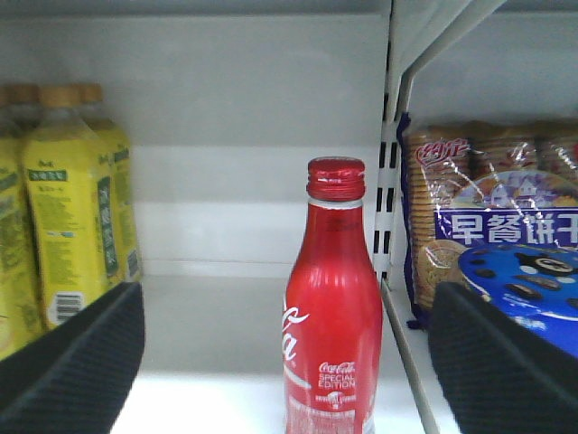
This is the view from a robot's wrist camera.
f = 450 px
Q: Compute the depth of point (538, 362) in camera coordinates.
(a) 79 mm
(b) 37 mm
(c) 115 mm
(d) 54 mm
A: (a) 79 mm
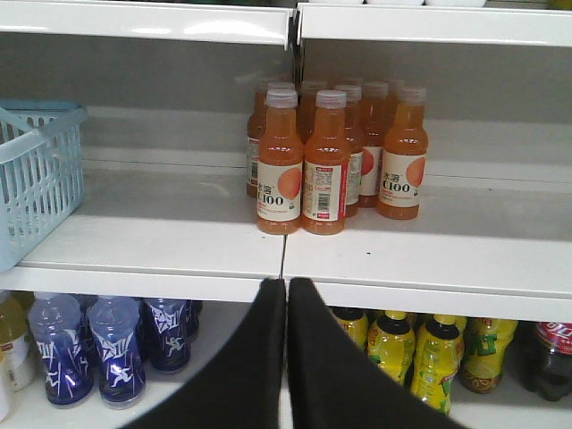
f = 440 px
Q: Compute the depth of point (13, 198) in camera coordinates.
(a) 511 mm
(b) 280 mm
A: (a) 511 mm
